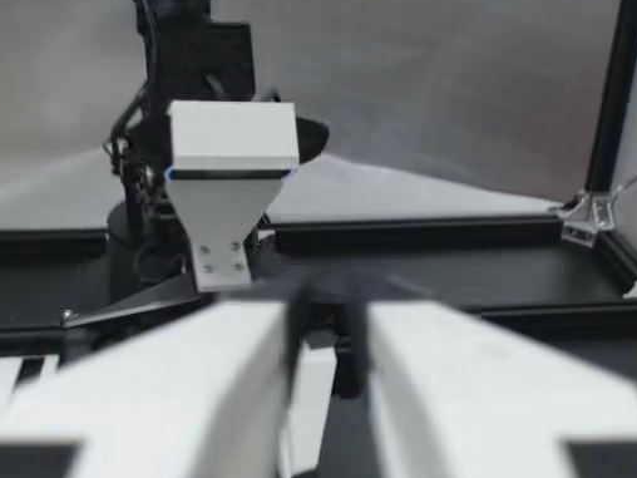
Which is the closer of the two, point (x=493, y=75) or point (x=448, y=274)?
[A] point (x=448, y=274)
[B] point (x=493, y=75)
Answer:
[A]
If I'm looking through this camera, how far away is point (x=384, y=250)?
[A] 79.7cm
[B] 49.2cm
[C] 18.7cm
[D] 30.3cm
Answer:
[A]
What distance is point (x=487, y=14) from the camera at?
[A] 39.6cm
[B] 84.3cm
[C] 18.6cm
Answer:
[B]
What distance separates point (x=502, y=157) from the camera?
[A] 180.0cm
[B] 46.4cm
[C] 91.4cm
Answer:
[C]
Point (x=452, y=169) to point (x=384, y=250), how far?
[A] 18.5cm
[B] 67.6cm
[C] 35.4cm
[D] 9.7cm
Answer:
[A]
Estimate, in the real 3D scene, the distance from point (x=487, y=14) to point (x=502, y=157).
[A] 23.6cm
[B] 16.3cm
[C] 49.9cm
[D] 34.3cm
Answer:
[B]
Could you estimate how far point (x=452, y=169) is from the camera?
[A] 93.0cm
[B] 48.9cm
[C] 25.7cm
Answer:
[A]
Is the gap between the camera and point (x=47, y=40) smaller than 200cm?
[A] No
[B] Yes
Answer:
[B]
